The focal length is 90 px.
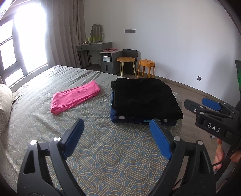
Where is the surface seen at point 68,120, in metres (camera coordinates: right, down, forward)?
(-0.246, 0.122, 0.414)

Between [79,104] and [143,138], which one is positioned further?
[79,104]

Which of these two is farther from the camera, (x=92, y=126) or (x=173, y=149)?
(x=92, y=126)

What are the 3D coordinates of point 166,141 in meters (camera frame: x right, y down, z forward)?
(0.048, 0.044, 0.072)

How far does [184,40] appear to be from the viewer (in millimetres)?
1167

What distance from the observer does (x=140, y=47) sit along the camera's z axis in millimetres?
1746

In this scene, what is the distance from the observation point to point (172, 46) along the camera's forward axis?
53.55 inches

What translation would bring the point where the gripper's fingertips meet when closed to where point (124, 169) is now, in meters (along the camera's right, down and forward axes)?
(0.028, 0.214, 0.113)

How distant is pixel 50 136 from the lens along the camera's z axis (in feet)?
1.099

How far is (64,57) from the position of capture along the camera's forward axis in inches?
78.77

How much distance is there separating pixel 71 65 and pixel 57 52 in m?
0.611

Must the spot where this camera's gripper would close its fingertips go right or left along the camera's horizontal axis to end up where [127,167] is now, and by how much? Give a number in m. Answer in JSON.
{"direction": "right", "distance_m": 0.039}

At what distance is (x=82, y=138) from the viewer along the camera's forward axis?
33.9cm

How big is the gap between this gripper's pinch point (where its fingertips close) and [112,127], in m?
0.275

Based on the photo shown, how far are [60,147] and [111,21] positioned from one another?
2467 millimetres

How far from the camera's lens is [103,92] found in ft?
1.927

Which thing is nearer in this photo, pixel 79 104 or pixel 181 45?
pixel 79 104

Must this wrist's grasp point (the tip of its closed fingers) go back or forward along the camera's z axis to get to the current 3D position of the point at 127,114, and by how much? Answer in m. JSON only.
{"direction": "forward", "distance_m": 0.197}

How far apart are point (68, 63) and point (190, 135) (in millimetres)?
2958

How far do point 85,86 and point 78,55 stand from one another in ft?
7.423

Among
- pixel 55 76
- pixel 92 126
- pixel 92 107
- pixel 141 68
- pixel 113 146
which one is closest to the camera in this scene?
pixel 113 146

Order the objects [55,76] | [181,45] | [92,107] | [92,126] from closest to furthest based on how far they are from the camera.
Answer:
[92,126] < [92,107] < [55,76] < [181,45]

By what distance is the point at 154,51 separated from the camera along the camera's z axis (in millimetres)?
1629

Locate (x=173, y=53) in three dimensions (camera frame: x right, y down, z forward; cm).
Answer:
(113.1, -84.6, 142.9)

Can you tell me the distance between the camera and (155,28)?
1.342 metres

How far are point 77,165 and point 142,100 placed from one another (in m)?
0.355

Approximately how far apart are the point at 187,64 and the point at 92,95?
187.7cm
